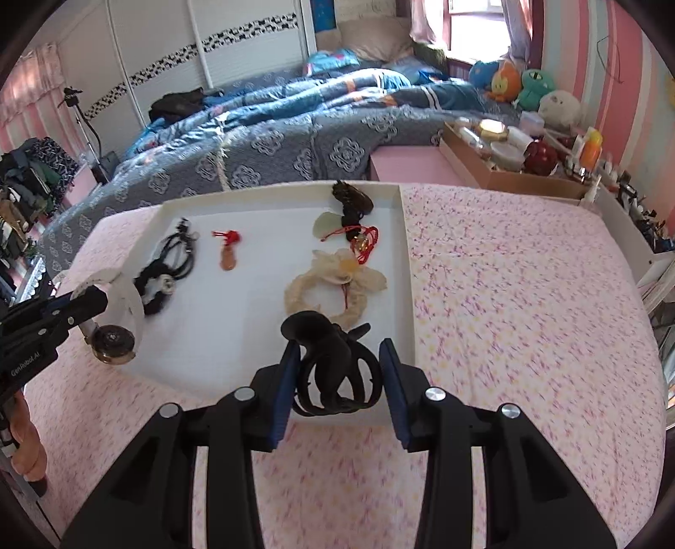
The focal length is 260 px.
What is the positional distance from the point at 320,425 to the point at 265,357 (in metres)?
0.072

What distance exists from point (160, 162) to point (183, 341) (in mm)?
695

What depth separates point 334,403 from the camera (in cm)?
10.6

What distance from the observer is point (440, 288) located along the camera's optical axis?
0.227 meters

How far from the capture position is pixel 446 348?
193 millimetres

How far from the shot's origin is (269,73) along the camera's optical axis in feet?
5.456

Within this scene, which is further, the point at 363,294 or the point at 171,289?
the point at 171,289

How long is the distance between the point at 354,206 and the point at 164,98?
2.395 metres

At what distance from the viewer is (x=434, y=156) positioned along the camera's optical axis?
0.536 meters

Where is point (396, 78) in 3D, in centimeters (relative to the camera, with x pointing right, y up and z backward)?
(28.6, 97.9, -98.2)

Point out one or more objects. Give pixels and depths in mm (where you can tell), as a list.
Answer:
- cream fabric scrunchie (339, 280): 215 mm
- tray (403, 263)
- watch (114, 334)

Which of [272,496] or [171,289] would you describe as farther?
[171,289]

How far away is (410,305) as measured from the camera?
0.633ft

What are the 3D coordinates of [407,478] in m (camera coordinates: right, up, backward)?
(0.048, -0.140, -0.136)

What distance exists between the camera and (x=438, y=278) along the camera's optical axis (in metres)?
0.234

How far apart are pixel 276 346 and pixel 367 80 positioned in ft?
4.096

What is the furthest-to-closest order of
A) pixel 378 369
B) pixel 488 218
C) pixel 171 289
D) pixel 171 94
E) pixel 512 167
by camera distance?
pixel 171 94, pixel 512 167, pixel 488 218, pixel 171 289, pixel 378 369

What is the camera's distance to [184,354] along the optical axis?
20.6 cm
